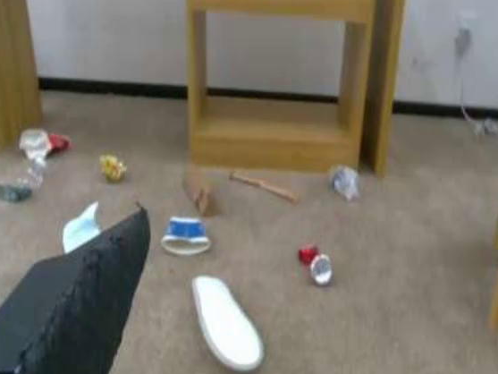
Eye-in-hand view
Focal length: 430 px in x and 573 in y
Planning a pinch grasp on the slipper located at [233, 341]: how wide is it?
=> About 3.6 inches, judging by the image.
